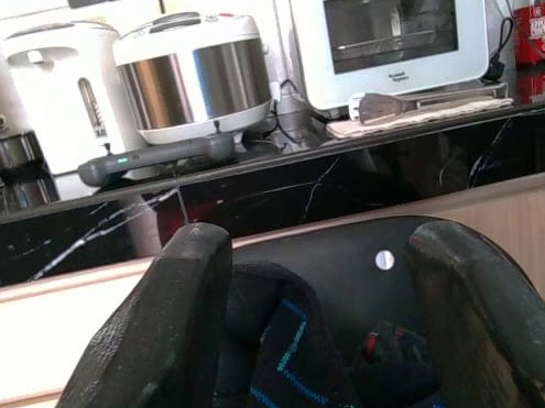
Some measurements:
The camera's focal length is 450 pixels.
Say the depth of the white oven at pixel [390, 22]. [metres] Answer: 0.686
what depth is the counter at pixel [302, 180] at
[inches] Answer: 20.7
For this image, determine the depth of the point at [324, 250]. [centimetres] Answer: 43.6
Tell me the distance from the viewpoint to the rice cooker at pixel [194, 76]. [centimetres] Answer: 64.4
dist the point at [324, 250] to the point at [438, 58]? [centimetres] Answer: 43.4
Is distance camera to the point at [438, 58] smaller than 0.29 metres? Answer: no
